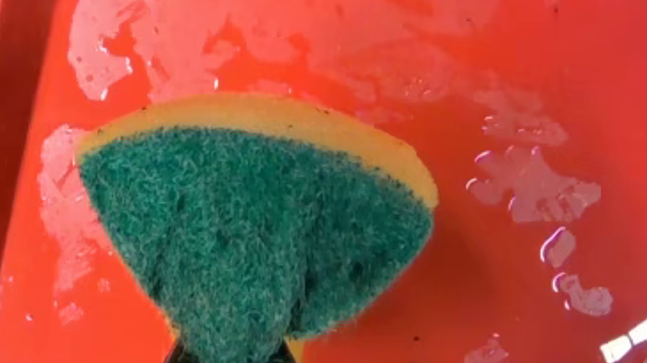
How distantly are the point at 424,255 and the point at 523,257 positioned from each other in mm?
30

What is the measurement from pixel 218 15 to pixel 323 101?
0.129 ft

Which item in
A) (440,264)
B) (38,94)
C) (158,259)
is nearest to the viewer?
(158,259)

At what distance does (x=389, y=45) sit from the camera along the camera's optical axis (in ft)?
0.56

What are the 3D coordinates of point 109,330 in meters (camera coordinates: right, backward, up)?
(-0.063, -0.164, -0.044)

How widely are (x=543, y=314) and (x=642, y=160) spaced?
0.178ft

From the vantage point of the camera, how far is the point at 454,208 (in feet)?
0.58

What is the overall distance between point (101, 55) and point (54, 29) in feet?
0.05

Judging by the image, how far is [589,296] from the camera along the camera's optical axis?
0.610 ft

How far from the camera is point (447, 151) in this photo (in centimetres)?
17.6

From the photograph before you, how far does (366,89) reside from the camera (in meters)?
0.17

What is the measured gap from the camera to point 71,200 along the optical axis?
0.16 meters

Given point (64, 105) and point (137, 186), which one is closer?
point (137, 186)

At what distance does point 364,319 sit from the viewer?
175mm

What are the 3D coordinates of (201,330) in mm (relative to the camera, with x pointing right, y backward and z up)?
(-17, -77, -20)

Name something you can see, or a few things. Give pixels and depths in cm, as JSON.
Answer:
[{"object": "wet tray floor", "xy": [552, 50], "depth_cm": 17.8}]

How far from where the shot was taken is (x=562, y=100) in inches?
7.09
